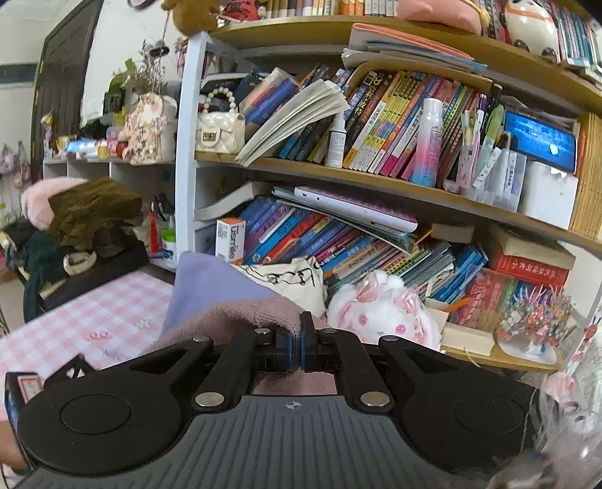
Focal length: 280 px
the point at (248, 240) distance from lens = 0.653 meters
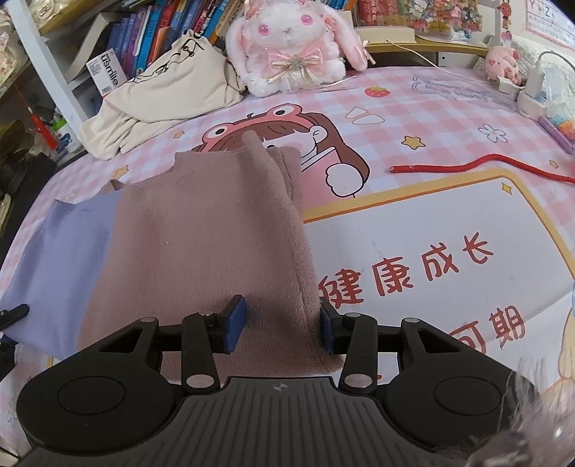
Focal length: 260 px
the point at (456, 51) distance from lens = 0.359 meters
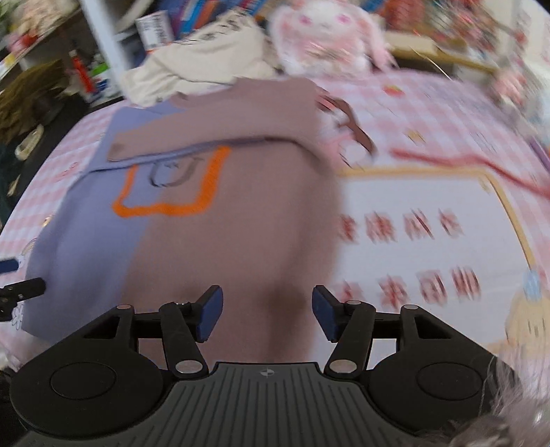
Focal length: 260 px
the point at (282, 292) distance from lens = 0.192 meters
